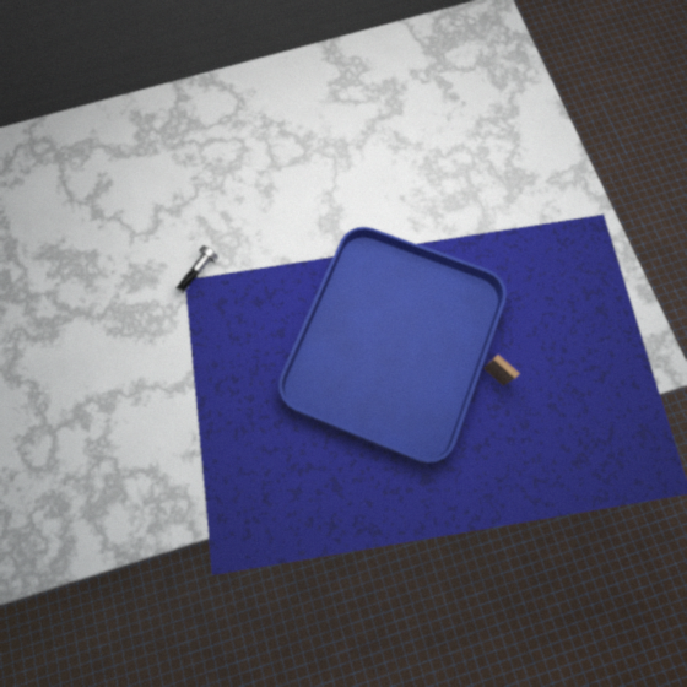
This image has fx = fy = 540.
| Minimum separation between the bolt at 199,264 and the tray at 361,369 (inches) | 6 in |
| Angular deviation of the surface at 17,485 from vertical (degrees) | 90 deg |
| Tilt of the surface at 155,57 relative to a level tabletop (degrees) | 90 deg |
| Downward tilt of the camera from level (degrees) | 76 deg |
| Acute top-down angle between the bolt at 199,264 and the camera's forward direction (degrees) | 38 deg |
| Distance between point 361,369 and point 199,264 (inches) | 11 in |
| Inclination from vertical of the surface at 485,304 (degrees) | 90 deg |
